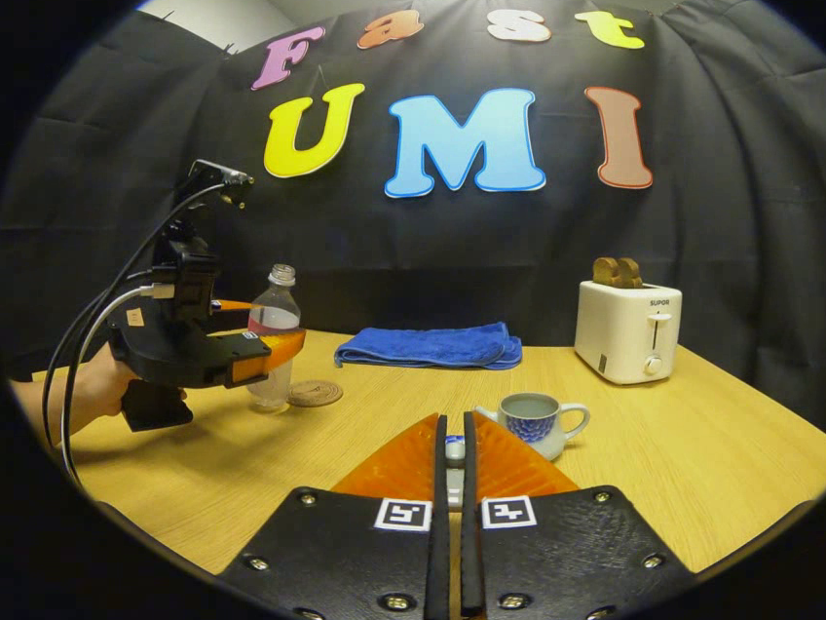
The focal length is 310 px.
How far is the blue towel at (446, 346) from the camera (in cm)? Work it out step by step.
Actual size ≈ 35.2 cm
Edge pixels: (340, 346), (521, 346)
Apparent size = 521 - 340 = 181 px
Distance from the camera = focal length · actual size / apparent size = 310 · 35.2 / 181 = 60.3 cm
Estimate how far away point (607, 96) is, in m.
0.583
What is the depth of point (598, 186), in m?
0.609
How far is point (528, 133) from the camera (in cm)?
61.8
